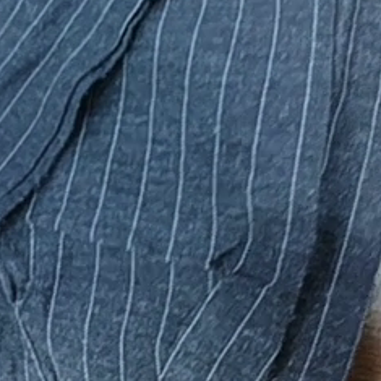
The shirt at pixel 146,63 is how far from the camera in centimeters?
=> around 16.2 cm
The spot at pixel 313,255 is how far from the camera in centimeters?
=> around 13.8 cm
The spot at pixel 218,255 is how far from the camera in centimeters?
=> around 14.7 cm
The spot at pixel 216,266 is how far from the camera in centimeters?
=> around 14.7 cm
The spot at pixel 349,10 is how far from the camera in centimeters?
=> around 14.4 cm
